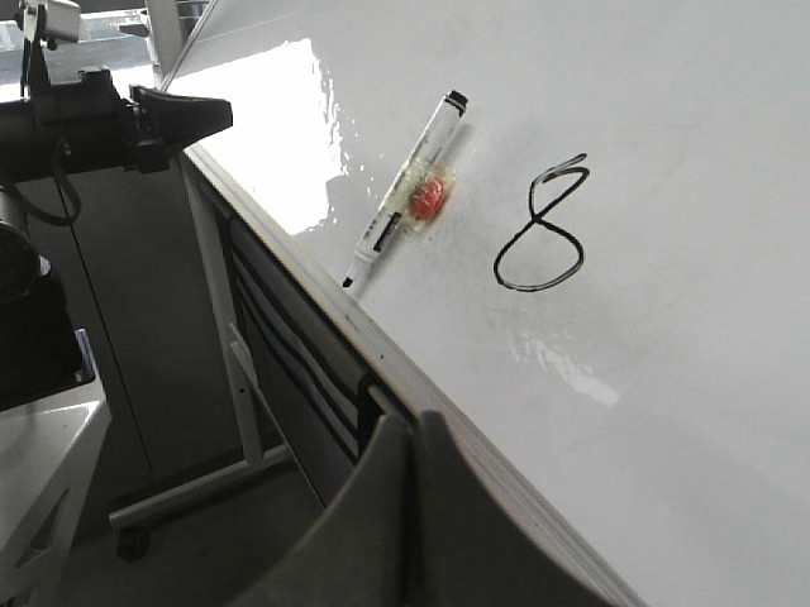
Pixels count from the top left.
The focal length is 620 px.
How far from the camera would you say the castor at 133,541 is?
A: 7 ft B: 3 ft C: 4 ft D: 11 ft
Answer: C: 4 ft
Verify: width of the castor at 133,541 > 0.13 ft?
A: No B: Yes
Answer: B: Yes
